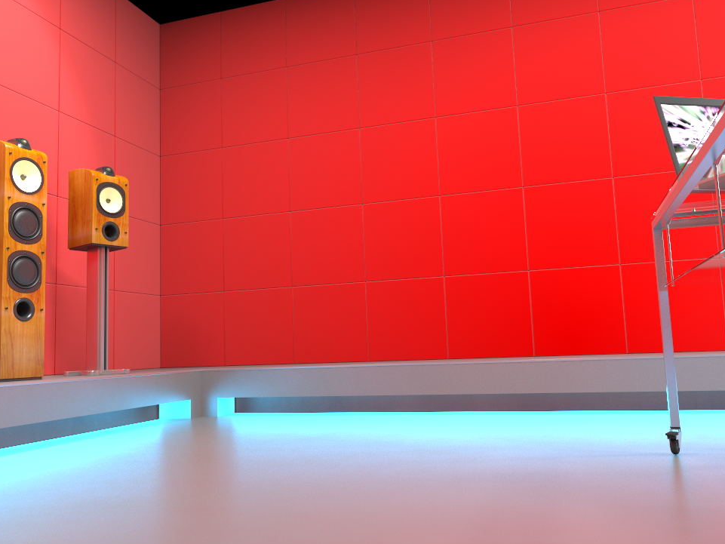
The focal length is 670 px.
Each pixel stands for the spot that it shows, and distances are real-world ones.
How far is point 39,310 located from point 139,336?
1.56m

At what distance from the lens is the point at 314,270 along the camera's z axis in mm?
4329

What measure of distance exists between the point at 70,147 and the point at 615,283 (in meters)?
3.24

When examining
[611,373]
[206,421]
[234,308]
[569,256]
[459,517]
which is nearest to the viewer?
[459,517]

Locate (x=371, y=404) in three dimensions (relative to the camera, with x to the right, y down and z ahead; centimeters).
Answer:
(5, 69, 351)

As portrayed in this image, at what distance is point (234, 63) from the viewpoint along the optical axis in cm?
466

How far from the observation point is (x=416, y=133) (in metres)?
4.21

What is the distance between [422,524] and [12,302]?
219 cm

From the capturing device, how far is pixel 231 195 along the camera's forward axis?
4568mm

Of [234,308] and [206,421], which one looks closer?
[206,421]

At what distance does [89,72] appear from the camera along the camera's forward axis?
4.10 meters

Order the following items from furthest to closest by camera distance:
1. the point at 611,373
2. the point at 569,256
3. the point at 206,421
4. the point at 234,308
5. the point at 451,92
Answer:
1. the point at 234,308
2. the point at 451,92
3. the point at 569,256
4. the point at 206,421
5. the point at 611,373

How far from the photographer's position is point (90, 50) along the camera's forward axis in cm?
412

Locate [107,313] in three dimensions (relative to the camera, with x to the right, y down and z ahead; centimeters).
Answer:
(-128, 21, 333)

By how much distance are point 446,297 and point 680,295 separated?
1.28 meters

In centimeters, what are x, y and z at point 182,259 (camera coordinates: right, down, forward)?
(-125, -9, 463)

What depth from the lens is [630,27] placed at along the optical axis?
12.8 ft

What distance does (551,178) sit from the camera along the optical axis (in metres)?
3.94

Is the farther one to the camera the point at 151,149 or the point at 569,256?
the point at 151,149

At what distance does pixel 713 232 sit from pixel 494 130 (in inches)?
52.8

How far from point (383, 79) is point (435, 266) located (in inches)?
49.9

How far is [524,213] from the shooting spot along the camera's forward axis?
3973mm

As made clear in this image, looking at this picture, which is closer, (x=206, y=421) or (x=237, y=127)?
(x=206, y=421)
